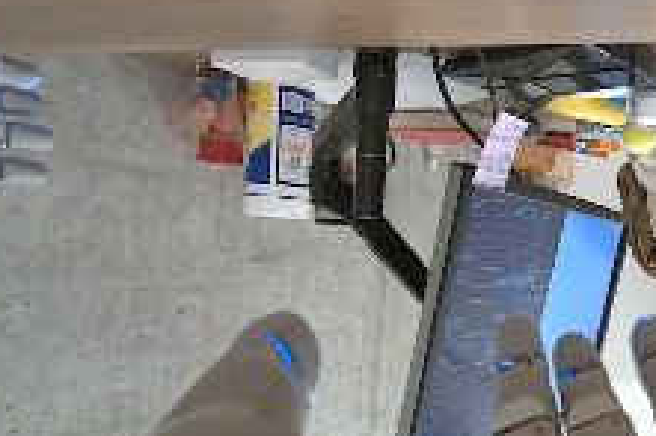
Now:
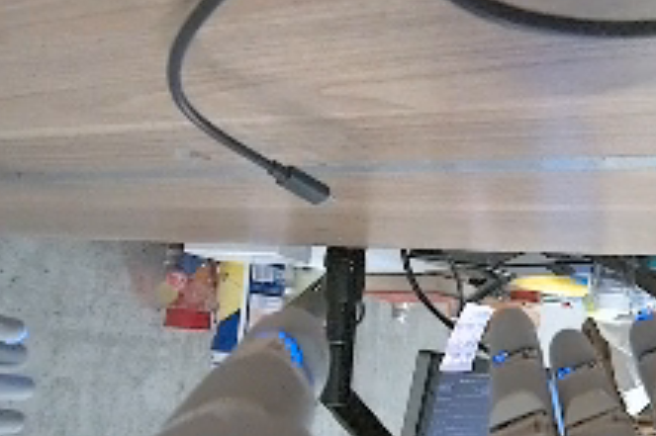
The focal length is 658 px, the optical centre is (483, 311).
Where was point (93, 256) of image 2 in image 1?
[122, 84]
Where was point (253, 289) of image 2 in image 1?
[283, 119]
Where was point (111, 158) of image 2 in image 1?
out of view
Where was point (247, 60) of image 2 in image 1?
out of view
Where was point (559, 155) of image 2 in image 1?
out of view
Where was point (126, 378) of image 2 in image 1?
[164, 211]
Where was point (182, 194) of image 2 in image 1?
out of view
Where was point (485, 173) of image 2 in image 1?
out of view
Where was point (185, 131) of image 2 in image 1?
out of view
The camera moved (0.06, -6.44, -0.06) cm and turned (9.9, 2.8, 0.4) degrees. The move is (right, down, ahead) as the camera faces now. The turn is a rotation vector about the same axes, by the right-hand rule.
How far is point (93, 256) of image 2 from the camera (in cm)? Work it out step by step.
In image 1: (122, 84)
Lens distortion: small, but non-square pixels can throw off triangulation
Estimated depth ≈ 106.6 cm
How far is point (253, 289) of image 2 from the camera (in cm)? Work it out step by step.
In image 1: (283, 119)
Lens distortion: small, but non-square pixels can throw off triangulation
Estimated depth ≈ 108.6 cm
